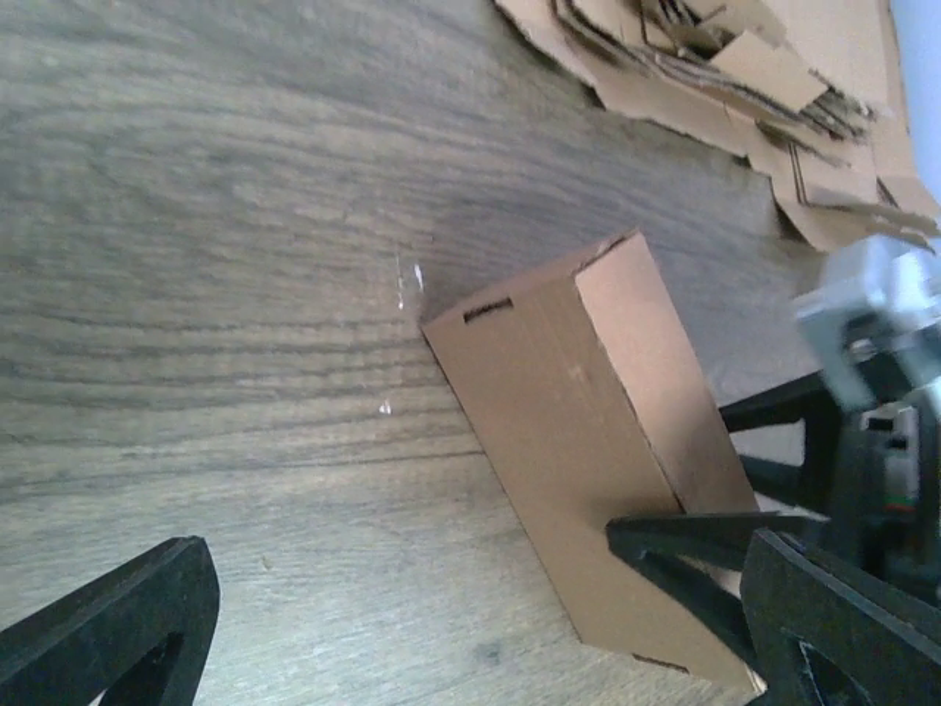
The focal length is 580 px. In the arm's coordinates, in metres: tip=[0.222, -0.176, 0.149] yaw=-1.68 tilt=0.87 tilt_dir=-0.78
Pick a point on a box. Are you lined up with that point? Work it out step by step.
Box: at (569, 364)
Going straight down, the gripper lands at: (249, 521)
Gap right in the picture ~ 0.088 m
Gap up in the picture ~ 0.054 m
Picture right, in the arm's axes = (cos(yaw), sin(yaw)) = (cos(-1.68), sin(-1.68)) = (-0.109, -0.994)
Picture up, in the arm's axes = (-sin(yaw), cos(yaw)) = (0.994, -0.109)
Move = gap right * picture right + gap up * picture up = 0.088 * (-0.109, -0.994) + 0.054 * (0.994, -0.109) = (0.044, -0.093) m
Goal = tip + move = (0.222, -0.176) + (0.044, -0.093) = (0.266, -0.269) m
Distance to move = sqrt(0.044**2 + (-0.093)**2) = 0.103 m
Lined up (within 0.02 m)? 0.103 >= 0.02, so no
